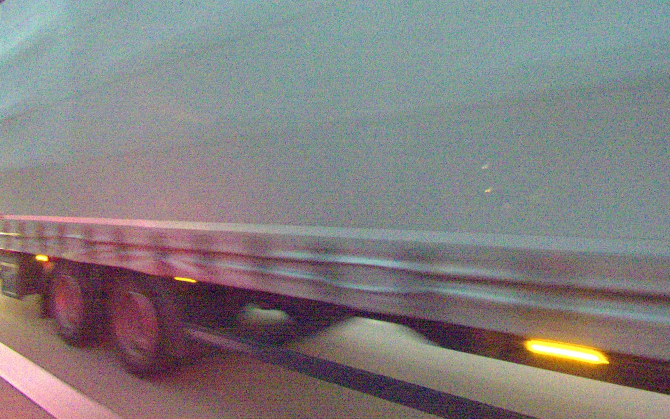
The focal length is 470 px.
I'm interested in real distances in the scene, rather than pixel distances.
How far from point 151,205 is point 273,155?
1.21m

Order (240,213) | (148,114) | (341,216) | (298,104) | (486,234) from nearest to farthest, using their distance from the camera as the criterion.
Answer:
(486,234), (341,216), (298,104), (240,213), (148,114)

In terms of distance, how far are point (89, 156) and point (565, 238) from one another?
12.4 ft

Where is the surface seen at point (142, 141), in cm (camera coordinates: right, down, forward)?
(-143, -49, 338)

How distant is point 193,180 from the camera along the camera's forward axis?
3114mm

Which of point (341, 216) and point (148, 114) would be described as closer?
point (341, 216)

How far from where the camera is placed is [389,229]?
2.09 metres

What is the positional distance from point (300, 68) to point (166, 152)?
1.28 m

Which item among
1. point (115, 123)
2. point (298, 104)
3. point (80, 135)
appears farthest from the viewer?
point (80, 135)

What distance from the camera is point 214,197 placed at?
2.98 metres

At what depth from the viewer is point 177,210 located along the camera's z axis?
122 inches

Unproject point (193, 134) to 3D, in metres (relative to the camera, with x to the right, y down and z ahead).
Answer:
(-0.94, -0.48, 3.05)

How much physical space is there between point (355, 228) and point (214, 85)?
1413 millimetres

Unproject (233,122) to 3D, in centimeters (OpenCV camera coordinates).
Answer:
(-62, -51, 282)

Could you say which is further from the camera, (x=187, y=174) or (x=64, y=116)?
(x=64, y=116)

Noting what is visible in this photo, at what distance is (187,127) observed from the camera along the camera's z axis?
308cm

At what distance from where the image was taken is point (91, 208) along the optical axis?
3986mm

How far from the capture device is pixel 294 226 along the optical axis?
244 centimetres

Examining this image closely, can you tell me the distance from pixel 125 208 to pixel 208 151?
1183mm

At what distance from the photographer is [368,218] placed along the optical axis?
7.13ft

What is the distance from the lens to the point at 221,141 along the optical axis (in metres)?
2.91

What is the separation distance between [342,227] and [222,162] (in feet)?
3.58

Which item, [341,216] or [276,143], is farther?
[276,143]
